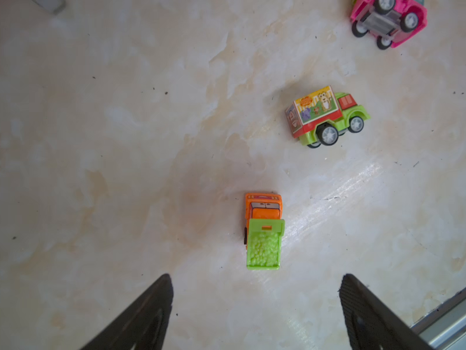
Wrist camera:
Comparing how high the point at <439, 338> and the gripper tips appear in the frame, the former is lower.
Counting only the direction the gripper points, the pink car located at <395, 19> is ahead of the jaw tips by 11 centimeters.
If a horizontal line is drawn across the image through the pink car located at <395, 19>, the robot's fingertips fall below it.
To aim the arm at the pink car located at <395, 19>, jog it 10 centimeters to the right and 11 centimeters up.
